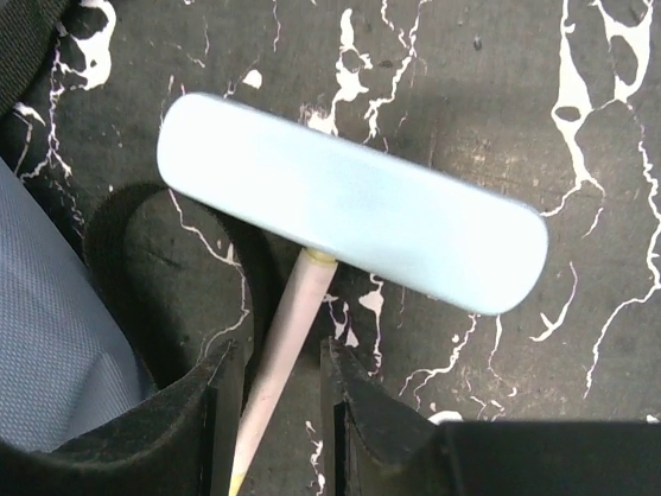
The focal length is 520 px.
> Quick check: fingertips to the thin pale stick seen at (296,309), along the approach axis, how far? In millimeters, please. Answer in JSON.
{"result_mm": 17}
